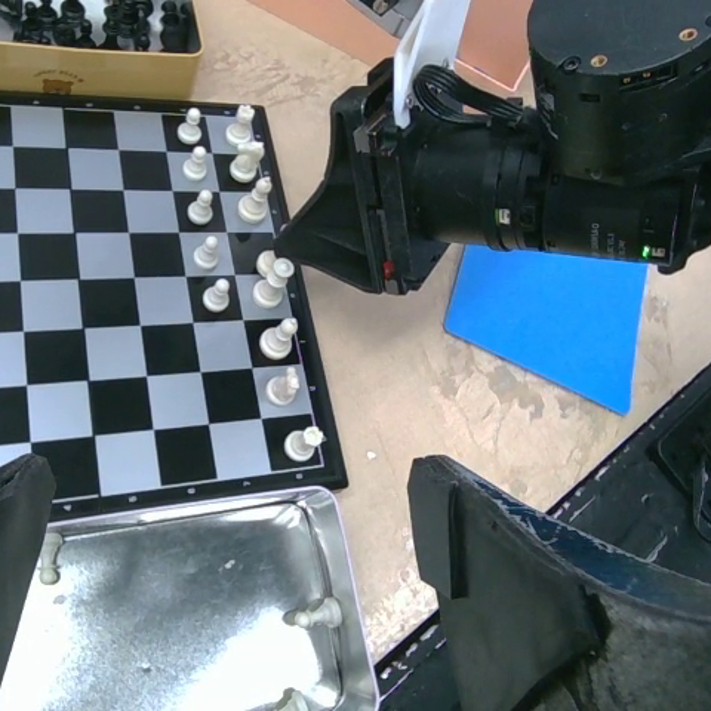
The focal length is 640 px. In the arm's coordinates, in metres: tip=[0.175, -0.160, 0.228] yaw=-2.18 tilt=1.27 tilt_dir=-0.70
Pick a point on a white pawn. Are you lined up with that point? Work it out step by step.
White pawn: at (190, 129)
Going straight down, the gripper lands at: (144, 569)
Offset right in the picture ≈ 0.005 m
Offset up in the picture ≈ 0.279 m
Picture right, in the arm's axes = (cos(yaw), sin(yaw)) = (cos(-2.18), sin(-2.18)) = (-0.572, -0.820)
Picture up, in the arm's axes = (-sin(yaw), cos(yaw)) = (0.820, -0.572)
Move = offset right × picture right + offset up × picture up = 0.005 × (-0.572, -0.820) + 0.279 × (0.820, -0.572) = (0.226, -0.164) m
New position = tip + move = (0.175, -0.160) + (0.226, -0.164) = (0.401, -0.324) m
Length of the move = √(0.226² + (-0.164)²) = 0.279 m
Lined up (within 0.02 m)? 0.279 ≥ 0.02, so no
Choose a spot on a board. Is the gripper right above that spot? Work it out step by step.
Board: at (6, 334)
Going straight down, the gripper lands at: (144, 569)
Offset right in the picture ≈ -0.086 m
Offset up in the picture ≈ 0.119 m
Picture right, in the arm's axes = (cos(yaw), sin(yaw)) = (cos(-2.18), sin(-2.18)) = (-0.572, -0.820)
Picture up, in the arm's axes = (-sin(yaw), cos(yaw)) = (0.820, -0.572)
Move = offset right × picture right + offset up × picture up = -0.086 × (-0.572, -0.820) + 0.119 × (0.820, -0.572) = (0.147, 0.002) m
New position = tip + move = (0.175, -0.160) + (0.147, 0.002) = (0.322, -0.158) m
Length of the move = √(0.147² + 0.002²) = 0.147 m
Lined up (within 0.02 m)? 0.147 ≥ 0.02, so no
